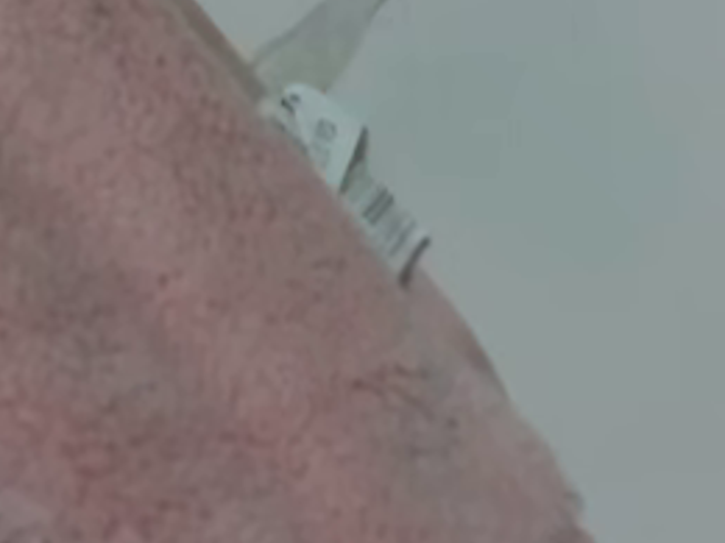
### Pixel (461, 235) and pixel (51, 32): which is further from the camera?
Pixel (461, 235) is further away.

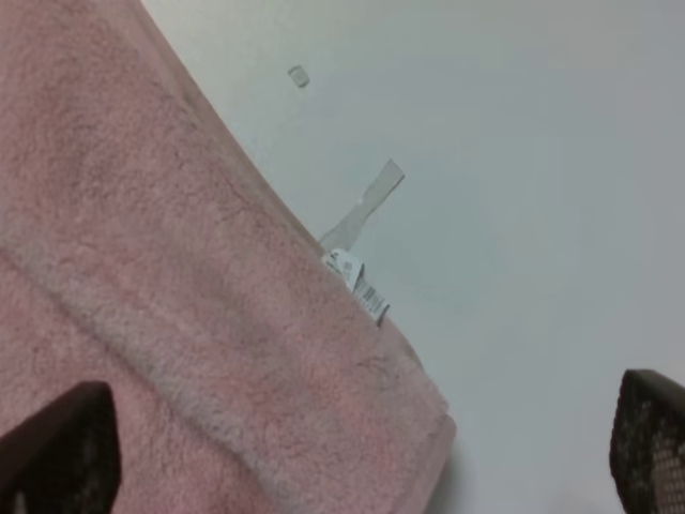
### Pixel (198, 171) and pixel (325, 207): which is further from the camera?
Pixel (325, 207) is further away.

